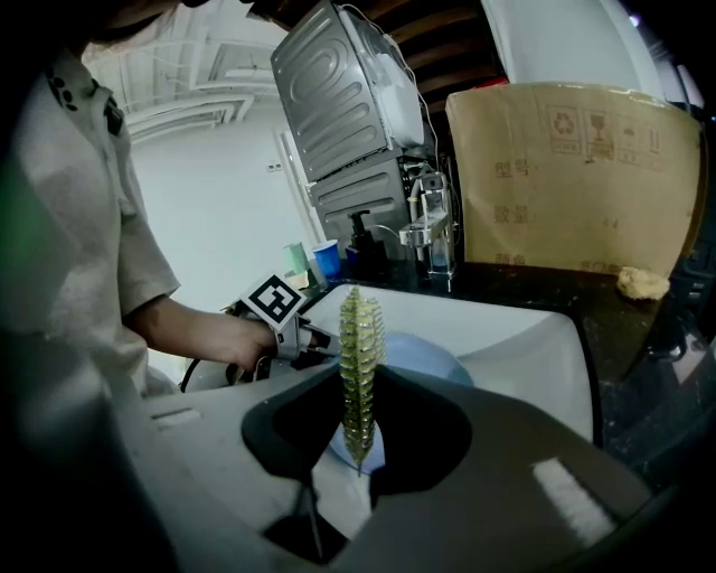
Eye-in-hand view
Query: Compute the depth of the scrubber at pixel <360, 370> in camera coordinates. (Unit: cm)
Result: About 8.7cm.
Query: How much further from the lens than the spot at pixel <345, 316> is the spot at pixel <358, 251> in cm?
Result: About 25.1cm.
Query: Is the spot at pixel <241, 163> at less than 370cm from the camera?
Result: Yes.
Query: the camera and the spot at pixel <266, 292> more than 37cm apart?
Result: No.
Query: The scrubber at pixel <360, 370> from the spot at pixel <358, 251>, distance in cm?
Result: About 28.3cm.
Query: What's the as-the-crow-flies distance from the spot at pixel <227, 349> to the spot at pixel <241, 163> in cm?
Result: About 241.9cm.
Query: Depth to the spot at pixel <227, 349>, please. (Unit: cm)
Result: About 16.6cm.
